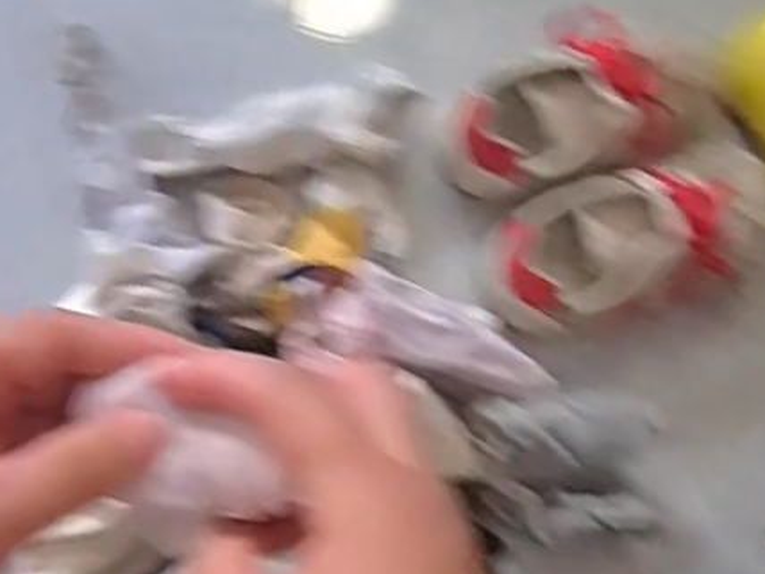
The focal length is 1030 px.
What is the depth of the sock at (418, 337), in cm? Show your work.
Endpoints: (289, 327), (556, 385)
True size ≈ 16.4 cm
Size in pixels = √((556 − 289)² + (385 − 327)²) = 273 px
Distance from the camera = focal length × true size ÷ size in pixels = 1030 × 16.4 ÷ 273 = 61.9 cm
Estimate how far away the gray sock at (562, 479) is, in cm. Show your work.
Endpoints: (467, 427), (655, 427)
True size ≈ 11.6 cm
Size in pixels = 655 − 467 = 188 px
Distance from the camera = focal length × true size ÷ size in pixels = 1030 × 11.6 ÷ 188 = 63.6 cm
